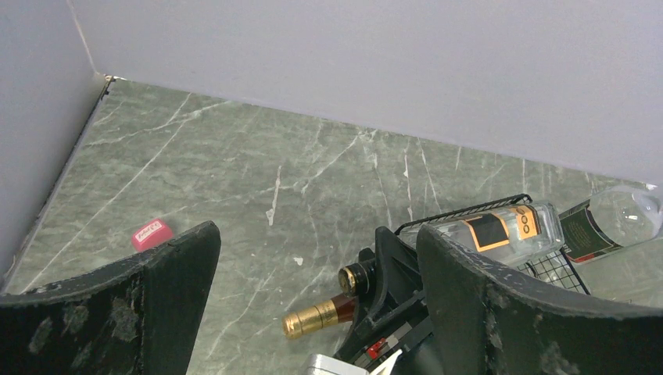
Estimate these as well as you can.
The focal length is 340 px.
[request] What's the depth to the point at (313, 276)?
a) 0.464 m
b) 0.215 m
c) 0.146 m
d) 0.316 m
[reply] a)
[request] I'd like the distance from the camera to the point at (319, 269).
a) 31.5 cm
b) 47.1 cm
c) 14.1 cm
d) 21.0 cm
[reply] b)
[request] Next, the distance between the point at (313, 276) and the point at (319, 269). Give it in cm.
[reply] 1.4 cm
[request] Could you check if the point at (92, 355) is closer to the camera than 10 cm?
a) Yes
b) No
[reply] a)
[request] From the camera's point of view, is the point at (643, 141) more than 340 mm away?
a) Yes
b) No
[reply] a)
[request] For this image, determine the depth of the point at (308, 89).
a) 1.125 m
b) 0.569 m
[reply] b)
